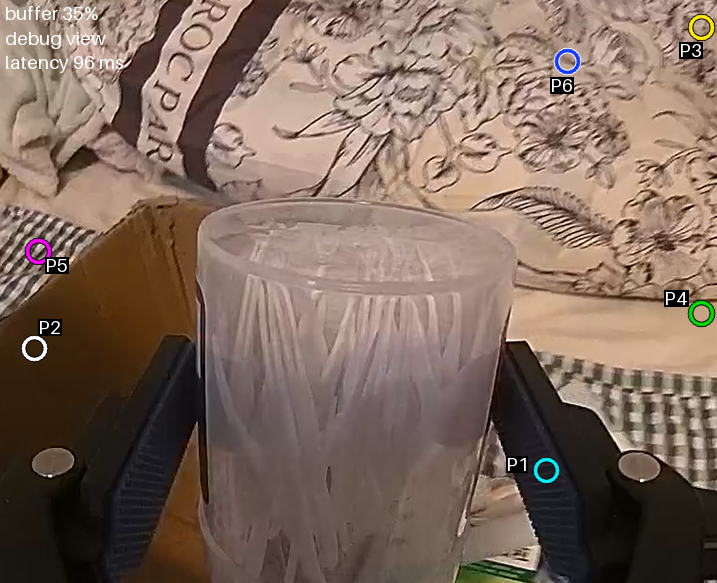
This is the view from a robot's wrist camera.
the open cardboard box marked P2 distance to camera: 33.9 cm
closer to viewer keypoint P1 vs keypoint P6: keypoint P1
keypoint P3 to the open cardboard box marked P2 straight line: 78.9 cm
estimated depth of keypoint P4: 52.5 cm
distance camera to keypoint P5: 58.9 cm
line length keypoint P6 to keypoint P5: 62.0 cm
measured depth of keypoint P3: 60.0 cm
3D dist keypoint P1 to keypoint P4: 54.4 cm
